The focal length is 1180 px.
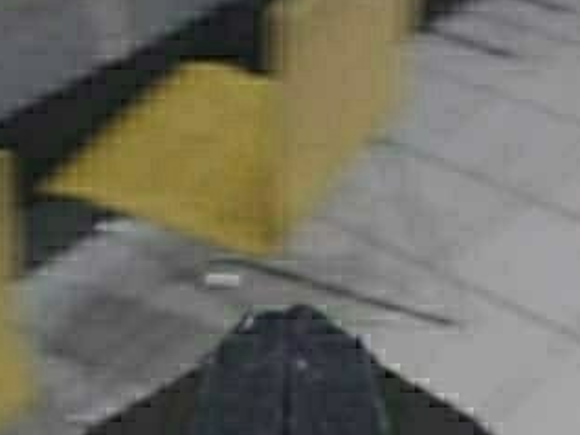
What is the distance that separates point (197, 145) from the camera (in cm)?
165.7

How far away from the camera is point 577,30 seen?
105.33 inches

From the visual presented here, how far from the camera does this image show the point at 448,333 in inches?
75.03

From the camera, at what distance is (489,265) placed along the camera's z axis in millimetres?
2033

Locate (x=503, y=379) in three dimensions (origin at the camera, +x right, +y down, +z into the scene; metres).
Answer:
(0.330, 0.250, 1.807)

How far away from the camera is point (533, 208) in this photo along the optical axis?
7.063 feet

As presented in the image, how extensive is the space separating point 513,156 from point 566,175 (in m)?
0.12

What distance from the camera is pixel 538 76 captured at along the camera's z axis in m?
2.53

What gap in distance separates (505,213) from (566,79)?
499 millimetres

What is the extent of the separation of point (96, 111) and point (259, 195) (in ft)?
2.63

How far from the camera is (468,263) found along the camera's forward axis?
6.704 ft

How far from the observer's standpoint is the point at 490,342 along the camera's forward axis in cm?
187.7

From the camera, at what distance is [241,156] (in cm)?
162.4

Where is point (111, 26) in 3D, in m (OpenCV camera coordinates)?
(-0.339, -0.363, 2.274)

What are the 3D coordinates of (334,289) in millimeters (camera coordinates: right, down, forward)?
(77, 122, 2016)
